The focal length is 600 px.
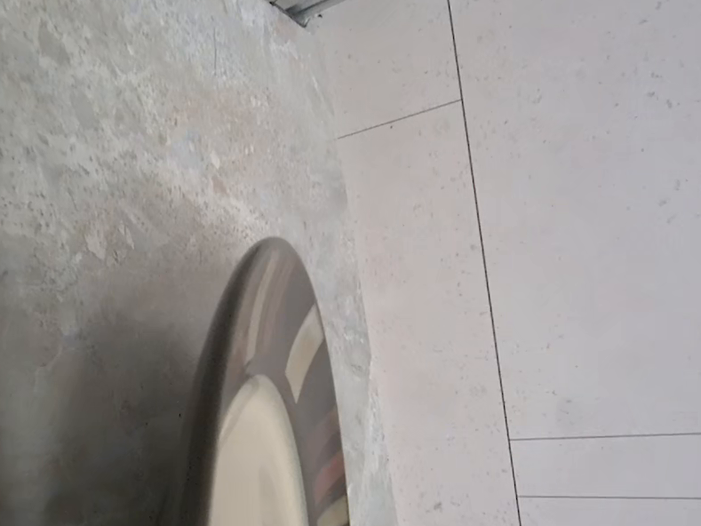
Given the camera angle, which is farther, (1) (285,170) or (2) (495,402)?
(2) (495,402)

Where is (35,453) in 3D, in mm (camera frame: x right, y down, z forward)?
(-68, 39, 115)

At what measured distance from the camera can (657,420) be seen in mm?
435

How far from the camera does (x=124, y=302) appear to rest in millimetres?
158

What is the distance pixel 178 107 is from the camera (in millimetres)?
208

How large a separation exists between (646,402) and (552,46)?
0.681 ft

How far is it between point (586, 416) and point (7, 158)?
40.4cm

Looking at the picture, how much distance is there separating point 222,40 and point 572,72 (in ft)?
0.80

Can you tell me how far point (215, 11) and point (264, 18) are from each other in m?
0.06

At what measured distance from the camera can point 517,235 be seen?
443mm

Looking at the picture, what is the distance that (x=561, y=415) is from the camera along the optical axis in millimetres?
446

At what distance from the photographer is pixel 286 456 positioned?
0.686 ft

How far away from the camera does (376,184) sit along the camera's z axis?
45.8 cm

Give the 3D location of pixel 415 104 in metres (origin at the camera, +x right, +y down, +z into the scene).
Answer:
(0.035, -0.096, 0.450)

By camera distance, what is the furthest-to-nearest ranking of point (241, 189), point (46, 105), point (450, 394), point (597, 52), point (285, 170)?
point (450, 394), point (597, 52), point (285, 170), point (241, 189), point (46, 105)

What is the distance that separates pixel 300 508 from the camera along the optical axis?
0.723ft

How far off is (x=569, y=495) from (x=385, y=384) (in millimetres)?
130

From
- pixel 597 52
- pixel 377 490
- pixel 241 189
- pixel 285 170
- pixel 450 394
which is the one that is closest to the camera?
pixel 241 189

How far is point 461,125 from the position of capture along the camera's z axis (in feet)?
1.46

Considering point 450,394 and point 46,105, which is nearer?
point 46,105

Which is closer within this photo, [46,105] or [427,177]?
[46,105]

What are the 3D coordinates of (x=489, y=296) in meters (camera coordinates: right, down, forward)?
(0.084, 0.024, 0.449)

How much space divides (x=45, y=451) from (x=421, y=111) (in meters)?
0.37
